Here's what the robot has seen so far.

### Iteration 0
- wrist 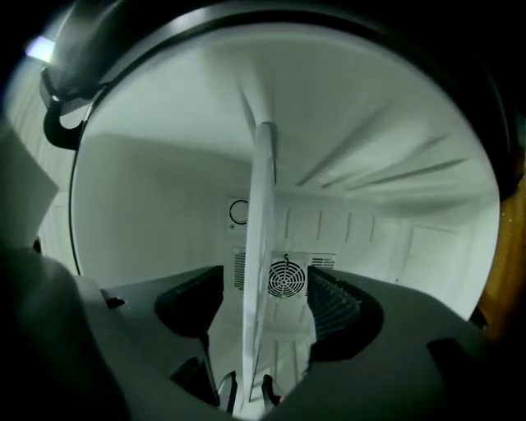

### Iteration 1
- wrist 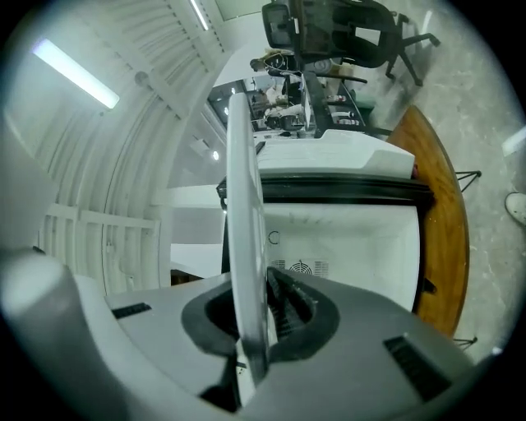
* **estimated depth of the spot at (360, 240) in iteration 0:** 217 mm
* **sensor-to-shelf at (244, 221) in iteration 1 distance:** 60 mm
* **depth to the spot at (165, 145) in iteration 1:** 1576 mm
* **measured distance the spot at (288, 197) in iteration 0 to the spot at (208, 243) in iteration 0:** 181 mm
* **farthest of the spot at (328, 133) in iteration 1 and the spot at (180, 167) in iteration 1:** The spot at (180, 167) in iteration 1
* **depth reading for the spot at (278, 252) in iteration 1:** 427 mm
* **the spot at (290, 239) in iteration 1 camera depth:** 427 mm
